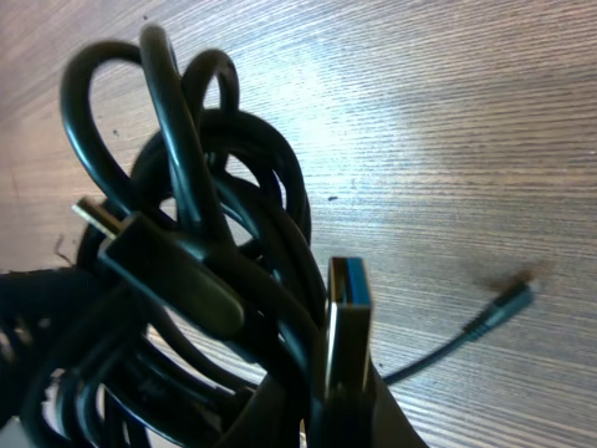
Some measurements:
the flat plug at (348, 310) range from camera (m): 0.062
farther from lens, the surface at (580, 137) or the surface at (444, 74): surface at (444, 74)
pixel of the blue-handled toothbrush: not in this picture
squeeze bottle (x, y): squeeze bottle not visible
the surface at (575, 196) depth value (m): 0.179
